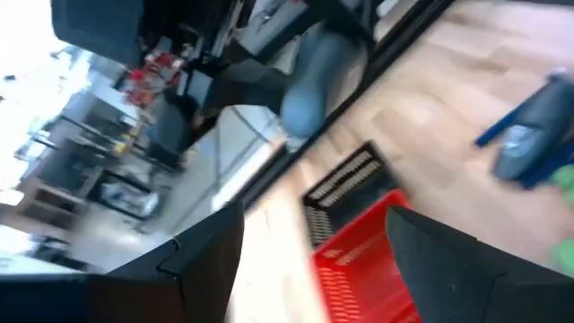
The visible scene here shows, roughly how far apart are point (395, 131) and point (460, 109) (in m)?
0.101

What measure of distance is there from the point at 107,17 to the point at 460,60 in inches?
19.84

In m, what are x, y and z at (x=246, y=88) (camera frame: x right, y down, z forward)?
(-0.026, -0.046, 0.177)

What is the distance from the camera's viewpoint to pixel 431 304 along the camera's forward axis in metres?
0.079

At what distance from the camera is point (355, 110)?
601 mm

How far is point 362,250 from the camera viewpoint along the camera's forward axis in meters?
0.406

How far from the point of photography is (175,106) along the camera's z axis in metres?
0.178

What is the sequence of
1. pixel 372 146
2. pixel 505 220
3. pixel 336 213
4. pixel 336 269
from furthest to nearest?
pixel 336 213
pixel 372 146
pixel 336 269
pixel 505 220

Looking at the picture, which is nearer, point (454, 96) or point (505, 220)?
point (505, 220)

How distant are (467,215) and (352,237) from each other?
0.140m

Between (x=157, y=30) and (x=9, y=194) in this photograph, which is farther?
(x=9, y=194)

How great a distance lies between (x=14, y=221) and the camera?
8.867 feet

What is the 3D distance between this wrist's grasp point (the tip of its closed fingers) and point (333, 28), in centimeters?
9.8

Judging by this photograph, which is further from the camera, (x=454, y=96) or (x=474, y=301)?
(x=454, y=96)

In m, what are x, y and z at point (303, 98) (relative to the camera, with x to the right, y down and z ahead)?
(0.006, -0.028, 0.125)

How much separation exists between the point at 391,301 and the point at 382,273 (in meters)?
0.036

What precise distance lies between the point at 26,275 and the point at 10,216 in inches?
147.19

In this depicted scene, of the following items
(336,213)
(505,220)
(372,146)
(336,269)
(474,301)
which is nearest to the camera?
(474,301)

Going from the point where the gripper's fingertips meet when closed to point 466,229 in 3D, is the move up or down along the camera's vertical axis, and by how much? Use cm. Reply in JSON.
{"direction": "down", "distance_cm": 5.5}

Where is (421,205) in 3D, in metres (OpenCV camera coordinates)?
(0.176, 0.054, 0.384)

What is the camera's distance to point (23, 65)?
2.766 m

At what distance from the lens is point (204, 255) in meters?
0.069

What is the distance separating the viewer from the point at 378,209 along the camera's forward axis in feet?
1.214

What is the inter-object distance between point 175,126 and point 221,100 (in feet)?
0.115

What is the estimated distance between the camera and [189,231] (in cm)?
8.0

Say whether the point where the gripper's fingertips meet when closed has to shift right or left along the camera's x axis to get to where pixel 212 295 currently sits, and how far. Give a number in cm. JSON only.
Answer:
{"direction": "left", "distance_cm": 3.0}

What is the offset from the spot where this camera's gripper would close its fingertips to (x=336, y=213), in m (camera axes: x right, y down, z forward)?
(0.069, 0.063, 0.377)
